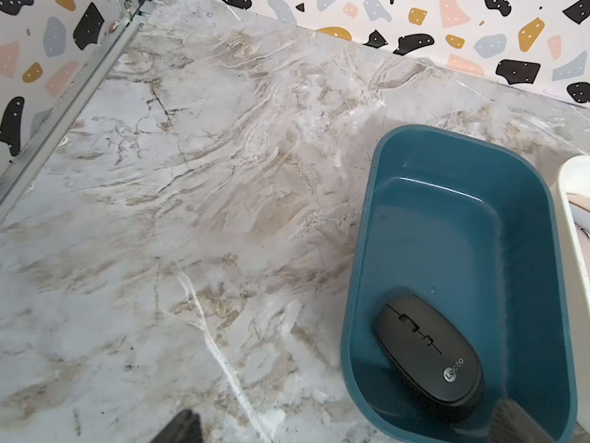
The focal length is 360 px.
Facing the same way as the lens, would the black mouse be off to your left or right?
Answer: Right
Assuming x increases rightward, does the blue bin seen at (x=458, y=226) have a larger x-coordinate than the image's centre pixel?
Answer: Yes
As the wrist camera sees it, which direction, right or left, takes the gripper away from contact with the black mouse?
Answer: Left
